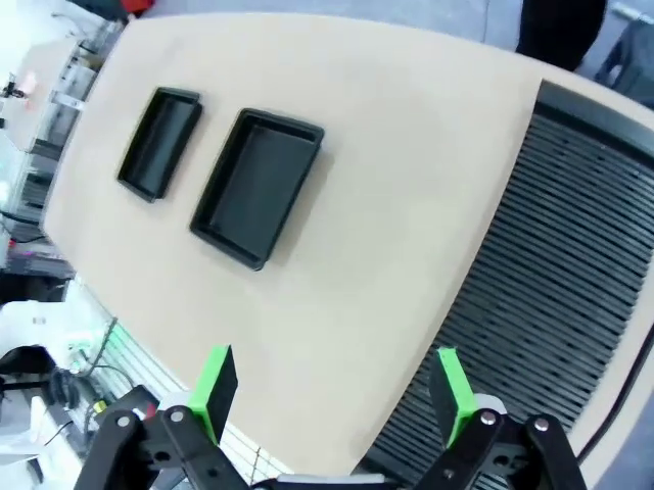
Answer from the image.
### What is the range offset of the spot at pixel [282, 473] behind the spot at pixel [291, 374] (inches)? Round it. Number only.
5

### How far does the spot at pixel [448, 457] lie from the point of view of this shot (inches)? Round it. Number only.
3

### distance from camera to the spot at pixel [175, 371] (inches)? Round it. Number only.
20

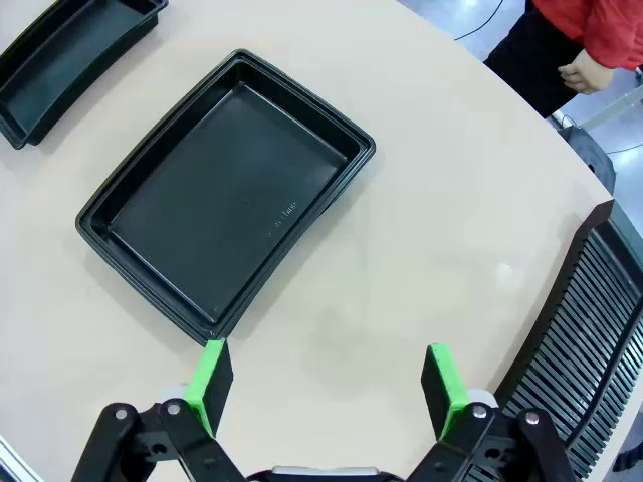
### How far does the spot at pixel [270, 400] lie from the point of view of this shot (inches)? Round it. Number only.
10

### distance from camera to the spot at pixel [438, 224] (inches)? Round it. Number only.
11

